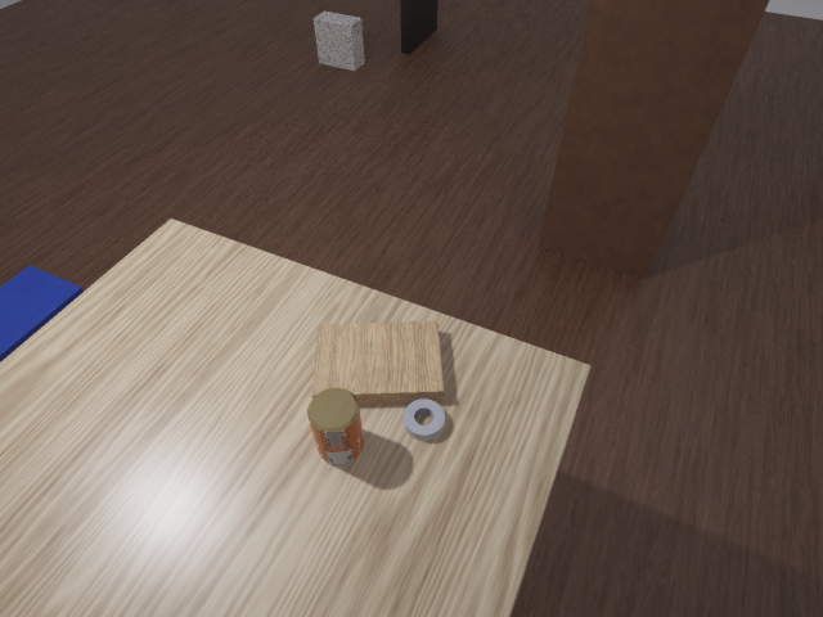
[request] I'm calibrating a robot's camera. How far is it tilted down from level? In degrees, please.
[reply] 49 deg
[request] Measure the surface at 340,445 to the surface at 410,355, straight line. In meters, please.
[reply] 0.215 m
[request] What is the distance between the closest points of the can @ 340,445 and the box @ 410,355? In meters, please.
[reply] 0.034 m
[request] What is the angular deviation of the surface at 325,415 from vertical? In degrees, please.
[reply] 90 deg
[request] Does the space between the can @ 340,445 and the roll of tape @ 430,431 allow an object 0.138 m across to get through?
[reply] no
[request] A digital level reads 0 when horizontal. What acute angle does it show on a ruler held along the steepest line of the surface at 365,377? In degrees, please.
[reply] 0 deg
